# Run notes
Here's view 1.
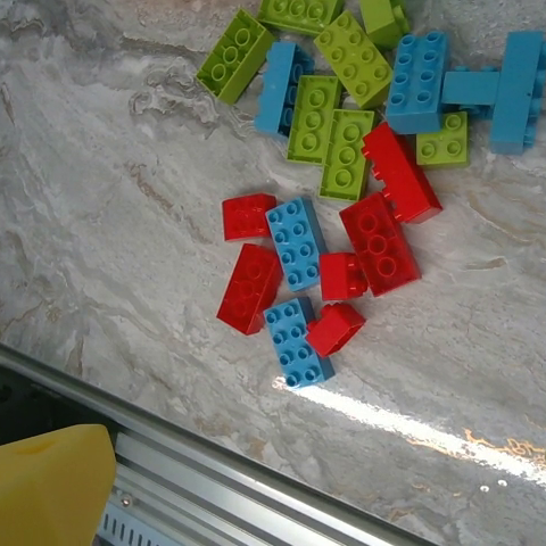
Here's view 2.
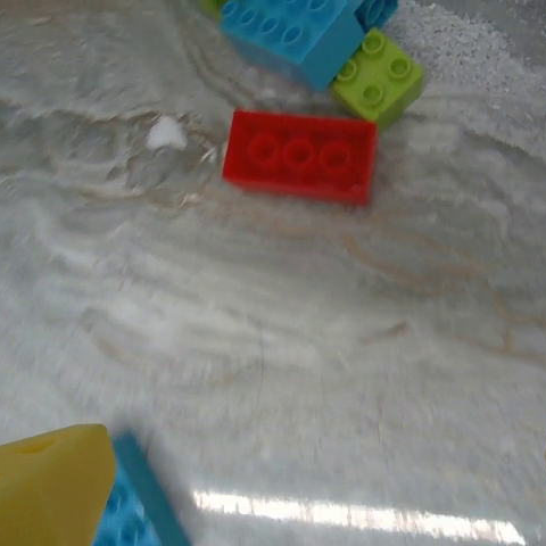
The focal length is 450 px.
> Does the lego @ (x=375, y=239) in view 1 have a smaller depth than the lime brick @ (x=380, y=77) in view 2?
no
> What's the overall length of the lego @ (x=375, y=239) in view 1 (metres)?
0.064 m
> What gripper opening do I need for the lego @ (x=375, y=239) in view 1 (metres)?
0.034 m
